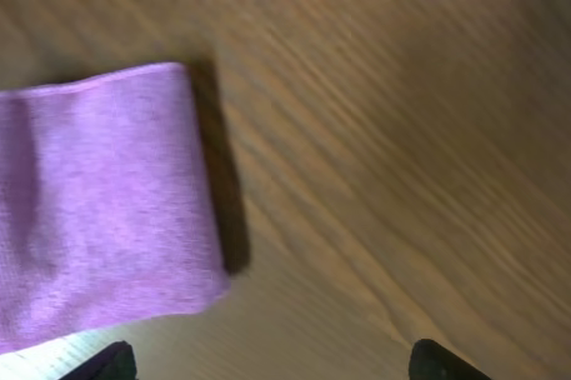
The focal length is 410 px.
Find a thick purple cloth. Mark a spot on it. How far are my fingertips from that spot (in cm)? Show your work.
Where the fingertips would meet: pixel (266, 372), depth ≈ 9.5 cm
Thick purple cloth: pixel (50, 206), depth ≈ 19.5 cm
Forward = object depth - fingertip depth = 19.5 - 9.5 = 10.0 cm
Right of the fingertips ≈ -10.5 cm
Down from the fingertips ≈ -4.3 cm
Distance = sqrt(forward^2 + right^2 + down^2) = sqrt(10.0^2 + (-10.5)^2 + (-4.3)^2) = 15.1 cm
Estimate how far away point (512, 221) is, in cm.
25.0
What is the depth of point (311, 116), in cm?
22.9
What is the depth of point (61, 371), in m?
0.254
